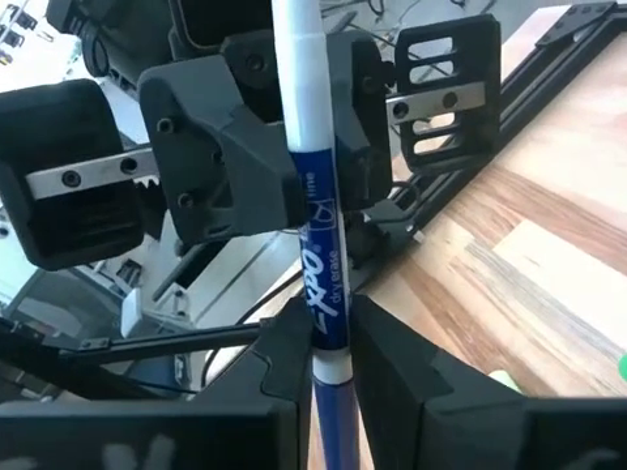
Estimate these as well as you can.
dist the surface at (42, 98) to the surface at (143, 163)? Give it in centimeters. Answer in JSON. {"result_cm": 4.0}
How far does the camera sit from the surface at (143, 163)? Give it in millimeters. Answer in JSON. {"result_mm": 143}
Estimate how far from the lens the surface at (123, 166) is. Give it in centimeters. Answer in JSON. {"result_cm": 14.4}
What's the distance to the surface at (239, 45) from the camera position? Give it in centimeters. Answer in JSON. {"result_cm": 14.8}
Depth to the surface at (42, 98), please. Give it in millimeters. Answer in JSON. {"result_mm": 139}
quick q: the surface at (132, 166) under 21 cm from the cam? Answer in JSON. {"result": true}
